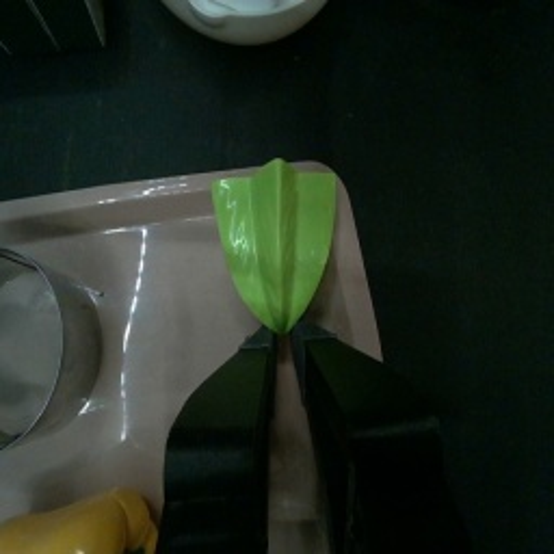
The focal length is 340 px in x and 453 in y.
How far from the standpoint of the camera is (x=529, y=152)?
0.17 m

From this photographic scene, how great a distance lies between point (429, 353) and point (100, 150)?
0.528 ft

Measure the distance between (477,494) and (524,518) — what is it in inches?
0.92

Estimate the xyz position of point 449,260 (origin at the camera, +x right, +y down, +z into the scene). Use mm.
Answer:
(79, -7, 157)

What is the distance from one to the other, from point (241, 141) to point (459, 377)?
12.8 centimetres

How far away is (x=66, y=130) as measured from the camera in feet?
0.48

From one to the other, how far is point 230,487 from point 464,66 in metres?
0.18

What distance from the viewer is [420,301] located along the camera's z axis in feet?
0.51

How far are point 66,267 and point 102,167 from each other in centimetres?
3.5

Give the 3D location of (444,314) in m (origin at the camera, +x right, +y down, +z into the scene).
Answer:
(0.076, 0.012, 0.154)

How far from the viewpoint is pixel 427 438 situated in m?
0.07

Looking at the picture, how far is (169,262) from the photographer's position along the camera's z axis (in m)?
0.14

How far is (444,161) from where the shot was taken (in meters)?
0.16

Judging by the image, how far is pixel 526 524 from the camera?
0.15 meters

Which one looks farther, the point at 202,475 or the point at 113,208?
the point at 113,208

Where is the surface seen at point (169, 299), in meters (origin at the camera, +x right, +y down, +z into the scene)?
(-0.045, 0.006, 0.142)

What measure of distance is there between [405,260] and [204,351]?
0.10 metres

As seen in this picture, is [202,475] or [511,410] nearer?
[202,475]

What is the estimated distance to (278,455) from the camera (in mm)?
136

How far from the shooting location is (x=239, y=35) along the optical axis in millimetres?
140
